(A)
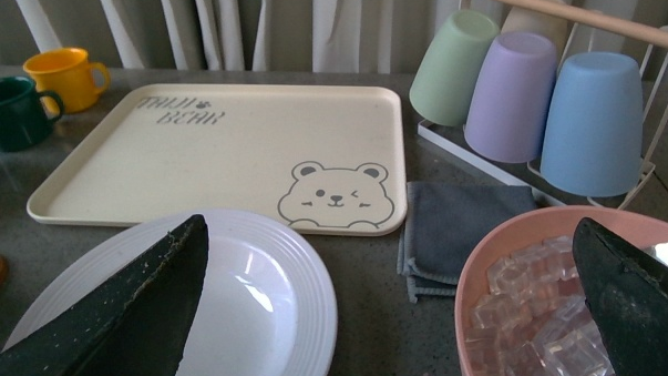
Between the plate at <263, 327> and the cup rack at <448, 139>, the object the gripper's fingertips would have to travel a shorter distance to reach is the plate.
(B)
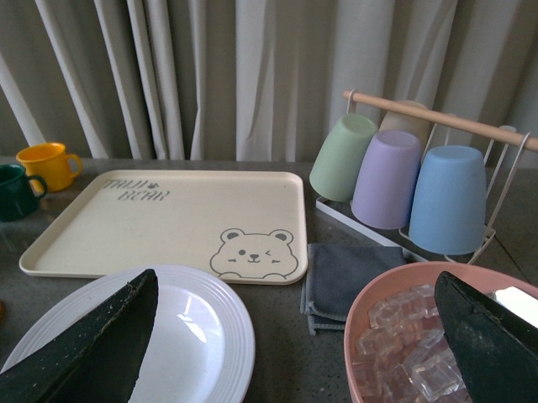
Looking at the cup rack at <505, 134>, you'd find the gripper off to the left in this shot.
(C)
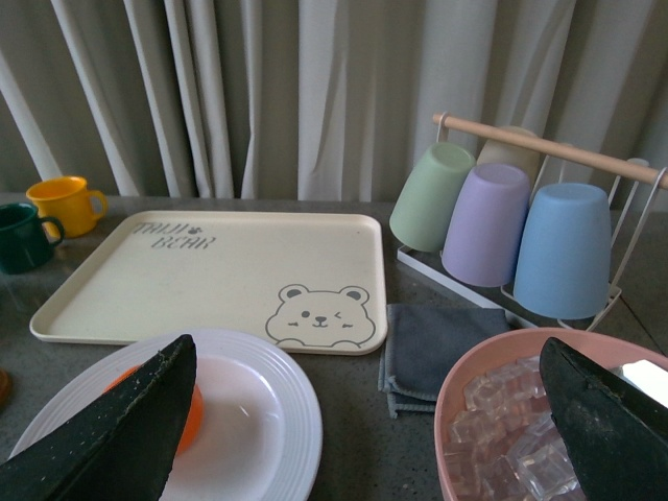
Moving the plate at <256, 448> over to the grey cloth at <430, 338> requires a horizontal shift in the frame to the right.
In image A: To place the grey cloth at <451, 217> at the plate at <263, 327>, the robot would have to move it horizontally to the left in the image.
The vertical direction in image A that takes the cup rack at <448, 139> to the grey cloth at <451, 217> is down.
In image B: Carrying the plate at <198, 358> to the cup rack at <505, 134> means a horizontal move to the right in the frame.
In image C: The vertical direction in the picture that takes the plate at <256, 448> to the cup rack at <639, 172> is up.
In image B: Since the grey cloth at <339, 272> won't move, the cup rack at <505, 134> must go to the left in the image to meet it.
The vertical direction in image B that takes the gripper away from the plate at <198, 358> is up.
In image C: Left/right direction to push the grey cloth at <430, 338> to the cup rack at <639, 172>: right.
